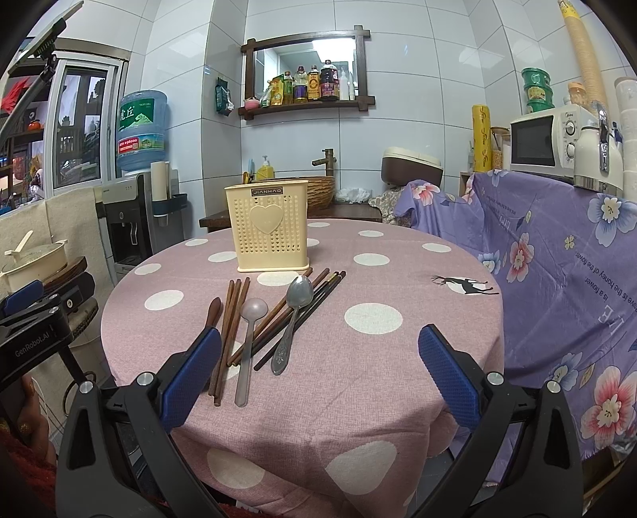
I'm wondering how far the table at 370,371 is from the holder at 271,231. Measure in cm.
Somewhere around 28.4 centimetres.

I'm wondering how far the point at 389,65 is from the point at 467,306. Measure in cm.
Somewhere around 136.0 centimetres.

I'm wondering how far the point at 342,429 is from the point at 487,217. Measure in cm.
Somewhere around 101.6 centimetres.

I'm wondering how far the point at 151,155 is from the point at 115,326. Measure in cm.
Somewhere around 95.0 centimetres.

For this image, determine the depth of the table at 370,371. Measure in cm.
Depth: 20.3 centimetres.

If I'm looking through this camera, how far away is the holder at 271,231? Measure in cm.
About 41.0 centimetres from the camera.

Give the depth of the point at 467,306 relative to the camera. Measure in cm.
Depth: 28.9 centimetres.

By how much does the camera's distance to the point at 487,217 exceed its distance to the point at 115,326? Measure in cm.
Just about 59.0 centimetres.

